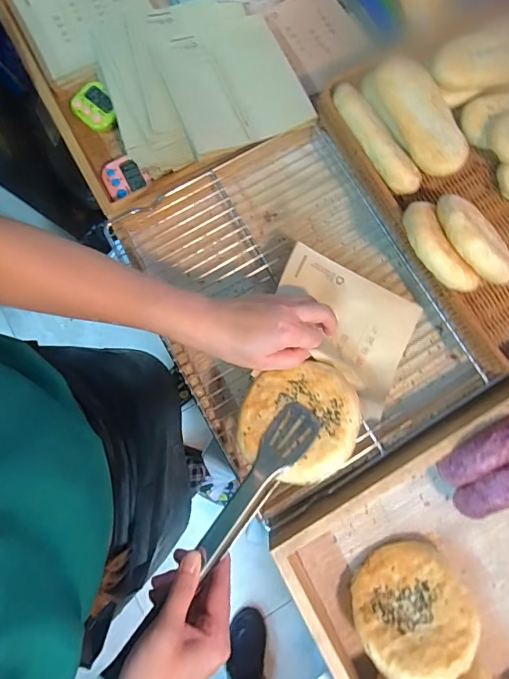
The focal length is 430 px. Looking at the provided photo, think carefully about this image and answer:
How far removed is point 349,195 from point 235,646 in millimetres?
1218

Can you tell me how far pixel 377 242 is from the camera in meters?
0.52

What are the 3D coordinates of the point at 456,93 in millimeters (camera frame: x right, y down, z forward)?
(251, -304, 479)

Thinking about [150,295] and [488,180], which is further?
[488,180]

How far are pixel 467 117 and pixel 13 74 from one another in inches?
49.21

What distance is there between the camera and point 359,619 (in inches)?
18.83

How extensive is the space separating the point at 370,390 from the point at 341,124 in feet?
1.02

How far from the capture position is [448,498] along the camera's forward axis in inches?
20.69

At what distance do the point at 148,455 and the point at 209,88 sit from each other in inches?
20.46

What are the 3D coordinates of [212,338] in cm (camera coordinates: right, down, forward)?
(-3.8, -0.4, 40.7)

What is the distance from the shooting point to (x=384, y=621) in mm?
470

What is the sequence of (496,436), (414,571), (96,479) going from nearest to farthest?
(96,479) → (496,436) → (414,571)

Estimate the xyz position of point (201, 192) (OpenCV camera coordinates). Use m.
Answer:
(-0.066, -0.188, 0.524)

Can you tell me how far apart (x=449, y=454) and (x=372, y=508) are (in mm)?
126

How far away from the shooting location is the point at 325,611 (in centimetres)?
50.5

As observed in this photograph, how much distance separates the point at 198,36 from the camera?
0.52 m

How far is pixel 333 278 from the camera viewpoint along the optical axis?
49.8 centimetres

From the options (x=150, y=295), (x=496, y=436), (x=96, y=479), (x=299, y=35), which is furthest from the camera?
(x=299, y=35)

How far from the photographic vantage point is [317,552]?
522 millimetres

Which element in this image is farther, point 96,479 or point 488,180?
point 488,180

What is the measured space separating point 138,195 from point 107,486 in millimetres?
341

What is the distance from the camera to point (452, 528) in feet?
1.71

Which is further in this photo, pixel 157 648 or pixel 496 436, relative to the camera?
pixel 496 436
